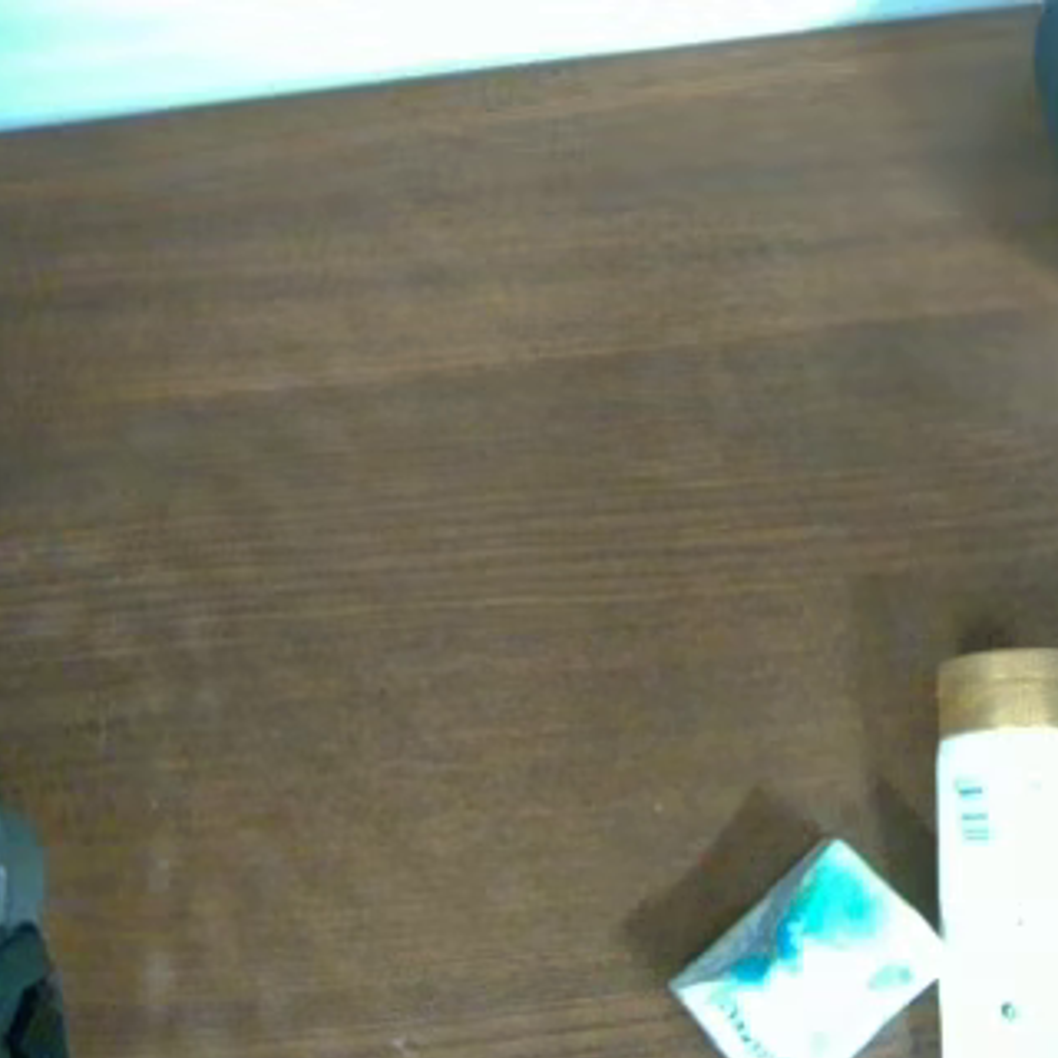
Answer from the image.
Prompt: How wide is the small green tissue packet at (824, 960) from the gripper's point of view?
Response: around 52 mm

Prompt: What is the true length of the small green tissue packet at (824, 960), not its size in pixels?
Response: around 74 mm

Prompt: dist the small green tissue packet at (824, 960) to the tan cap at (1006, 689)?
Response: around 106 mm

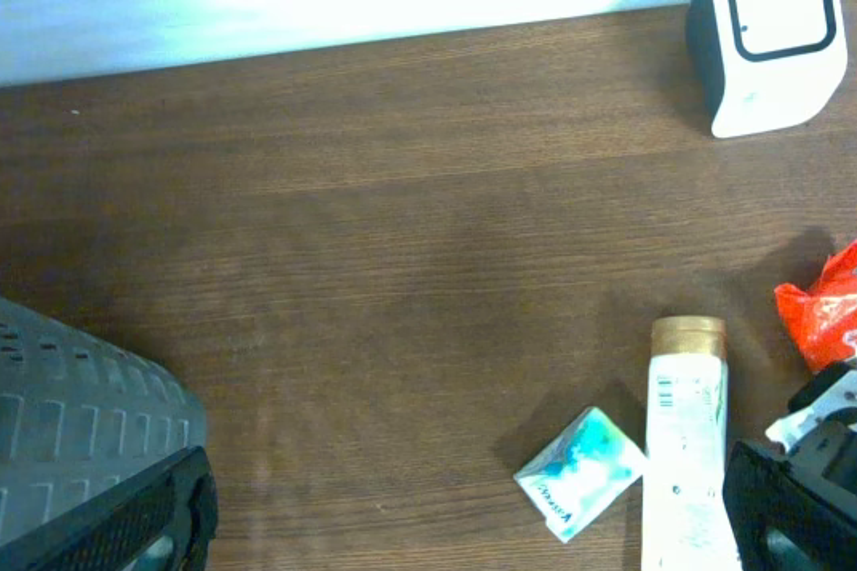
Prompt: dist the small green tissue packet at (590, 463) to the tan cap at (686, 335)?
Response: around 107 mm

